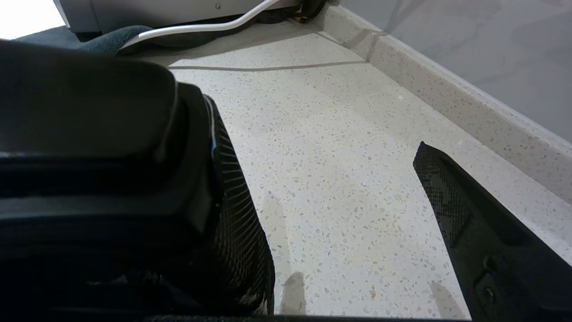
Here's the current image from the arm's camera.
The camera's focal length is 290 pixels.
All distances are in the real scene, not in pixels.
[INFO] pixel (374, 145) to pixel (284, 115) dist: 0.11 meters.
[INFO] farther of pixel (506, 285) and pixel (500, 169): Pixel (500, 169).
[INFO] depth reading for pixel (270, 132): 0.32 meters.
